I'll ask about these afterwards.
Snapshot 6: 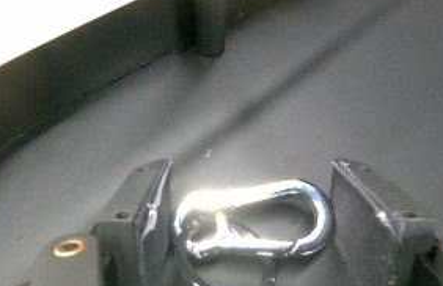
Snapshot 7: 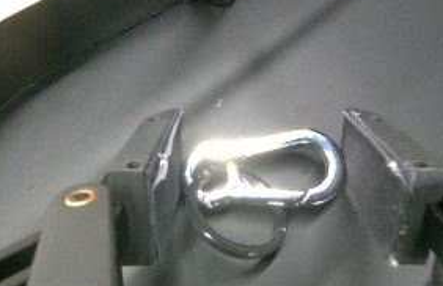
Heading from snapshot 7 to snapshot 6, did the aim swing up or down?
up
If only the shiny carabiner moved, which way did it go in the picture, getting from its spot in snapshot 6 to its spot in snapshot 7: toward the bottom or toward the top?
toward the top
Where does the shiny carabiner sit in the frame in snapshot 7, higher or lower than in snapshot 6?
higher
